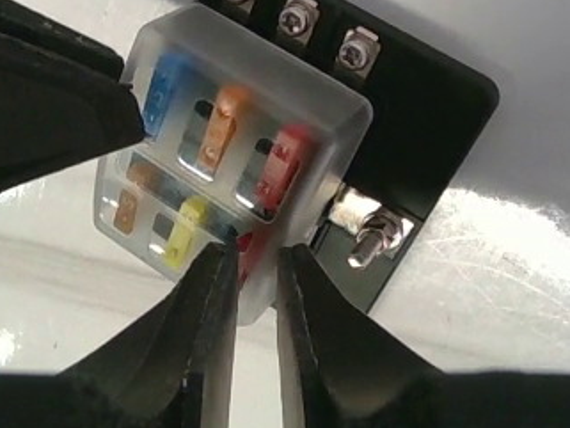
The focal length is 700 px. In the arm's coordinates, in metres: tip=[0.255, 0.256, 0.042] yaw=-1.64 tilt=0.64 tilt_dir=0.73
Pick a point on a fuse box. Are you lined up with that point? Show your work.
Fuse box: pixel (254, 135)
Where the gripper would land, going straight down: (250, 249)
Gap right in the image ≈ 0.001 m
Gap up in the image ≈ 0.026 m
Image right, in the arm's axes = (cos(yaw), sin(yaw)) = (cos(-1.64), sin(-1.64)) = (-0.069, -0.998)
Image up, in the arm's axes = (-sin(yaw), cos(yaw)) = (0.998, -0.069)
Move = gap right * image right + gap up * image up = 0.001 * (-0.069, -0.998) + 0.026 * (0.998, -0.069) = (0.026, -0.003) m
Goal = tip + move = (0.255, 0.256) + (0.026, -0.003) = (0.281, 0.253) m
Distance to move = sqrt(0.026^2 + (-0.003)^2) = 0.026 m
Lined up (within 0.02 m)? 0.026 >= 0.02, so no
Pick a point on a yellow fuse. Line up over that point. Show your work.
Yellow fuse: pixel (190, 212)
Where the gripper would land, going straight down: (250, 249)
Gap right in the image ≈ -0.015 m
Gap up in the image ≈ 0.005 m
Image right, in the arm's axes = (cos(yaw), sin(yaw)) = (cos(-1.64), sin(-1.64)) = (-0.069, -0.998)
Image up, in the arm's axes = (-sin(yaw), cos(yaw)) = (0.998, -0.069)
Move = gap right * image right + gap up * image up = -0.015 * (-0.069, -0.998) + 0.005 * (0.998, -0.069) = (0.006, 0.015) m
Goal = tip + move = (0.255, 0.256) + (0.006, 0.015) = (0.261, 0.271) m
Distance to move = sqrt(0.006^2 + 0.015^2) = 0.016 m
Lined up before the move (within 0.02 m)? 0.016 < 0.02, so yes
